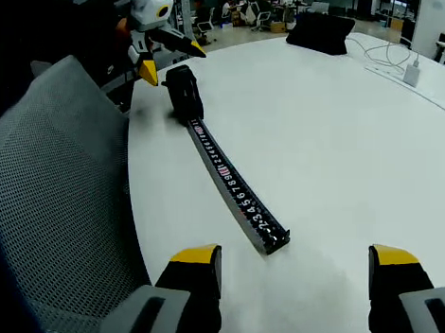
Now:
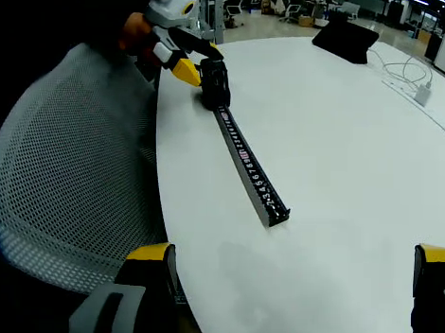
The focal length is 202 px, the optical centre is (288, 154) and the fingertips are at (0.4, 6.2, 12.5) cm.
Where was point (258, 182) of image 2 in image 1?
[244, 201]
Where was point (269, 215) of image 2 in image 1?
[265, 242]
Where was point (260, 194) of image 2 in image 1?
[250, 216]
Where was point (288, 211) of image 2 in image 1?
[287, 232]
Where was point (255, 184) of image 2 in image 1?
[241, 204]
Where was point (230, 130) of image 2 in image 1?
[206, 144]
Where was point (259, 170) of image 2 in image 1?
[245, 187]
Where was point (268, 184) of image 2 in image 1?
[257, 202]
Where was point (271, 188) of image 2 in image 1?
[261, 207]
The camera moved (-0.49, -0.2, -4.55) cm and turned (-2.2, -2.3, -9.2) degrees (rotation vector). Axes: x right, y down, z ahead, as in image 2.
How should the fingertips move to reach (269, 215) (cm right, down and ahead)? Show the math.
Same point in image 1: (265, 242)
Lens distortion: too large to triangulate
Depth: about 20.3 cm
Right of the camera: about -2.0 cm
Down from the camera: about 6.5 cm
Offset = (right, down, depth) - fingertips = (-2.0, 6.5, 20.3) - (0.4, 6.2, 12.5) = (-2.4, 0.3, 7.8) cm
Between the fingers? no
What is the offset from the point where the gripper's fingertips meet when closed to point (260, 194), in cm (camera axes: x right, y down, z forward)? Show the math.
Same point in image 1: (250, 216)
Lens distortion: too large to triangulate
Depth: about 22.0 cm
Right of the camera: about -3.1 cm
Down from the camera: about 4.5 cm
Offset = (right, down, depth) - fingertips = (-3.1, 4.5, 22.0) - (0.4, 6.2, 12.5) = (-3.5, -1.7, 9.5) cm
Between the fingers? no
